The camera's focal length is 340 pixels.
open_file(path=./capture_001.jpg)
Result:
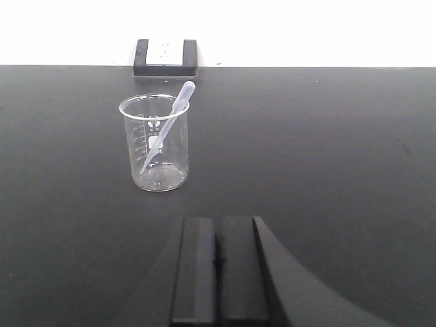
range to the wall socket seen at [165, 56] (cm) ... 79.4
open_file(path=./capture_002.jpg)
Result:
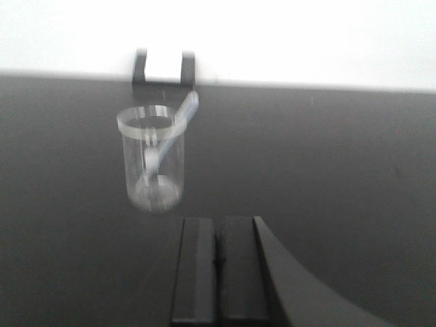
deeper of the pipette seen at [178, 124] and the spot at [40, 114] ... spot at [40, 114]
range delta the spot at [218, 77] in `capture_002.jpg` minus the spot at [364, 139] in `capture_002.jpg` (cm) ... 29.2
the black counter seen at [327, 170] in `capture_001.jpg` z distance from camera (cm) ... 42.3
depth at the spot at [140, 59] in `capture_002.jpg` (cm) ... 82.7
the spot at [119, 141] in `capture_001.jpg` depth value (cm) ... 49.1
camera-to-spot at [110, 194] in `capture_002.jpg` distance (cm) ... 40.5
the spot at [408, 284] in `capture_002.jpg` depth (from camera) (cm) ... 29.8
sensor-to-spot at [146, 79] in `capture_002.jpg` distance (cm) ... 79.4
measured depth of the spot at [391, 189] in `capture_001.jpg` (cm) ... 39.0
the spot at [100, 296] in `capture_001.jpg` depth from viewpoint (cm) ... 26.4
